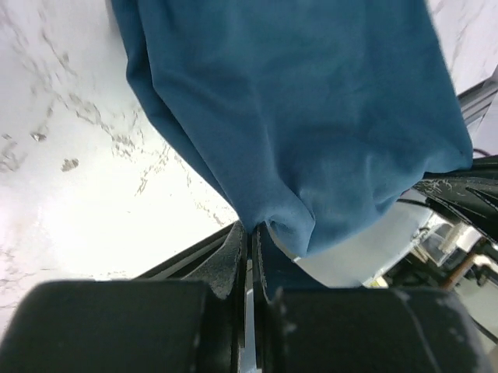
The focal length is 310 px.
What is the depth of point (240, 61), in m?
0.193
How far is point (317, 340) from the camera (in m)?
0.030
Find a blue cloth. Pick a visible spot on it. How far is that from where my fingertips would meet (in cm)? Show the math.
Where the fingertips would meet: pixel (250, 225), depth ≈ 14.9 cm
Blue cloth: pixel (312, 109), depth ≈ 21.5 cm
Ahead = object depth − fingertip depth = 21.5 − 14.9 = 6.6 cm
Right of the fingertips ≈ 4.3 cm
Down from the fingertips ≈ -7.4 cm
Distance = √(ahead² + right² + down²) = √(6.6² + 4.3² + (-7.4)²) = 10.8 cm
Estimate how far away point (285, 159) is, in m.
0.190
